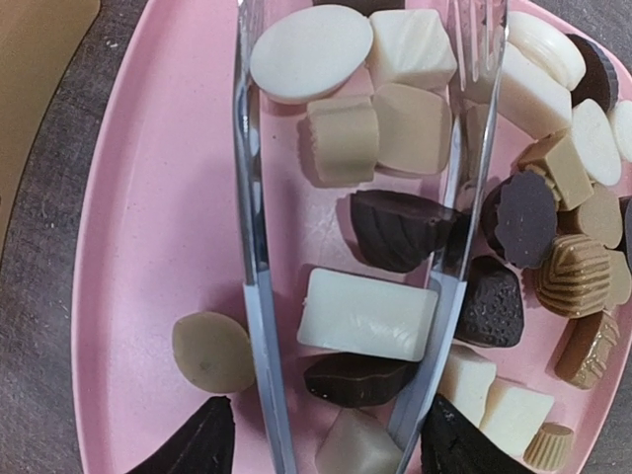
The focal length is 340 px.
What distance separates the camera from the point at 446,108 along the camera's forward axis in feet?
0.311

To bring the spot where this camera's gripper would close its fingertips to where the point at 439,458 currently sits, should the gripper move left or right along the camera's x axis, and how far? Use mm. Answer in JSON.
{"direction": "right", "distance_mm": 31}

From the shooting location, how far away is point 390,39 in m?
0.087

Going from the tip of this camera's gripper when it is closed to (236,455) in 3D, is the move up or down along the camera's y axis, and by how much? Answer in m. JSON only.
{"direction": "down", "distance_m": 0.025}

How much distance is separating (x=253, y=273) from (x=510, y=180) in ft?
0.251

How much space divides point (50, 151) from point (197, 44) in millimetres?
68

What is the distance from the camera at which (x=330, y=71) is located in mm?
84

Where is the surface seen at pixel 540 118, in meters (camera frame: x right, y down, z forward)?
(0.076, -0.040, 0.094)

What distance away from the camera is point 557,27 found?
98 mm

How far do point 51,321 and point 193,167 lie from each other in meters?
0.083

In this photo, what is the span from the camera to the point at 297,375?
10.1 centimetres

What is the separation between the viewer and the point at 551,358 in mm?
109

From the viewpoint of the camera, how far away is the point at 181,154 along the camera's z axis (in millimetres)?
97

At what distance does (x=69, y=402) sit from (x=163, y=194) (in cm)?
9.6

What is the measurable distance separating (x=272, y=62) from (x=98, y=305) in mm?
93

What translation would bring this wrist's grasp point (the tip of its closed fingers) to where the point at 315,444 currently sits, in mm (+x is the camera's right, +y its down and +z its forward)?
(-4, 20, 10)

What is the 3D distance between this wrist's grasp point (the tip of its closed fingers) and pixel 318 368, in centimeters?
1.7

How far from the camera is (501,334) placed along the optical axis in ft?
0.294

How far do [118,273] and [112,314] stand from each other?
1.5 centimetres

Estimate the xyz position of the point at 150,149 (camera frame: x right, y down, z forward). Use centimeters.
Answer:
(-5.5, -2.7, 9.6)

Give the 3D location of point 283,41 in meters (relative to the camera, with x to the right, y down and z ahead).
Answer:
(-0.011, -0.055, 0.085)

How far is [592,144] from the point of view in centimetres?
9.1
